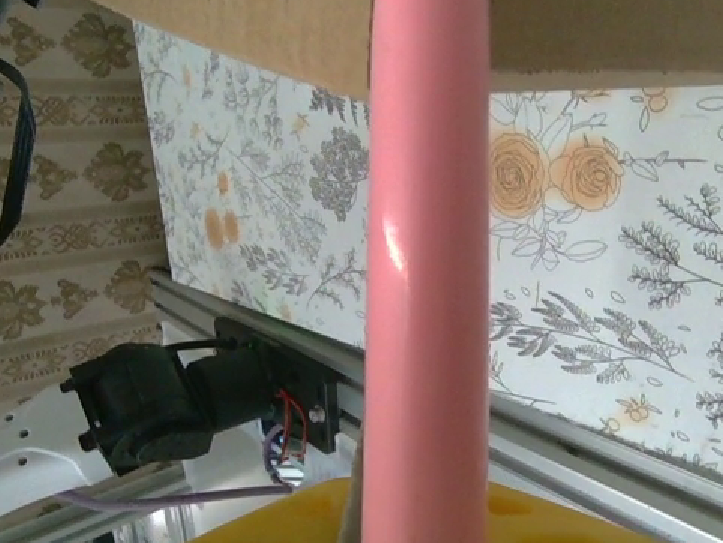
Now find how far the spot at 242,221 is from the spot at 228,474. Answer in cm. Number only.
32.4
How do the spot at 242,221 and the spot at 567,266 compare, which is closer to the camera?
spot at 567,266
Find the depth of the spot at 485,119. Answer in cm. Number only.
6.7
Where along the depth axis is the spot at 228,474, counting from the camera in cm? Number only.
67.6
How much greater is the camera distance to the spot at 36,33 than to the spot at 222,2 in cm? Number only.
54.3
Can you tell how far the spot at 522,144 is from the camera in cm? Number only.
26.0
